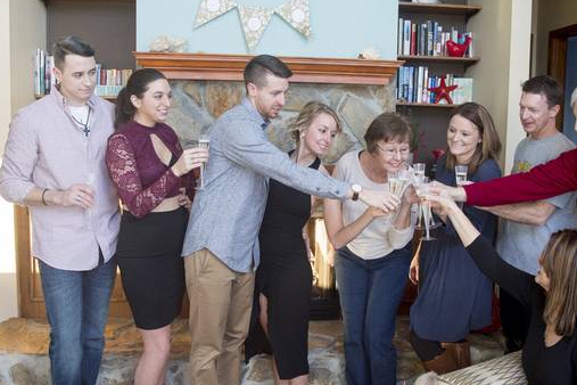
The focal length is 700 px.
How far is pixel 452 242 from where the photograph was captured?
2.58 m

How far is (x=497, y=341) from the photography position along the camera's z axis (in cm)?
330

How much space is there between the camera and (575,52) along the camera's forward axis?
8.28m

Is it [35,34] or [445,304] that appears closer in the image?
[445,304]

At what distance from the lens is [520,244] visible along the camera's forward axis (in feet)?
8.42

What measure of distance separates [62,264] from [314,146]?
98 centimetres

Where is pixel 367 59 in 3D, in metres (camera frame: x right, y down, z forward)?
(0.45, -0.76, 4.05)

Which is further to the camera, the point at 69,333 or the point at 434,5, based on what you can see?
the point at 434,5

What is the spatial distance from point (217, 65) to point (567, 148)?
206 cm

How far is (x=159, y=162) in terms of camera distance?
2496mm

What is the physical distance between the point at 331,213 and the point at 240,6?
1959 mm

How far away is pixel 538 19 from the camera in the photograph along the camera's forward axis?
6518 mm

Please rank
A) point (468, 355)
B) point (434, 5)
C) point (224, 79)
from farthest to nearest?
point (434, 5), point (224, 79), point (468, 355)

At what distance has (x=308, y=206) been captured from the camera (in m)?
2.61

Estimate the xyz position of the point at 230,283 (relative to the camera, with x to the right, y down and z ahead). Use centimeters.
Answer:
(-20, 32, 248)

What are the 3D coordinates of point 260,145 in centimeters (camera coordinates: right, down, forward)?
(-9, -16, 234)

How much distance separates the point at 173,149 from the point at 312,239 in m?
1.52

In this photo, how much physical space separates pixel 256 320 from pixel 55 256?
2.94 ft

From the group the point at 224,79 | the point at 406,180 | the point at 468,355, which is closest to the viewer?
the point at 406,180

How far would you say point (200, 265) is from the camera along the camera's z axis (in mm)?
2437

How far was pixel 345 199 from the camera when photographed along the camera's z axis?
251 cm

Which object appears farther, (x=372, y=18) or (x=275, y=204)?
(x=372, y=18)

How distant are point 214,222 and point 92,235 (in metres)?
0.45
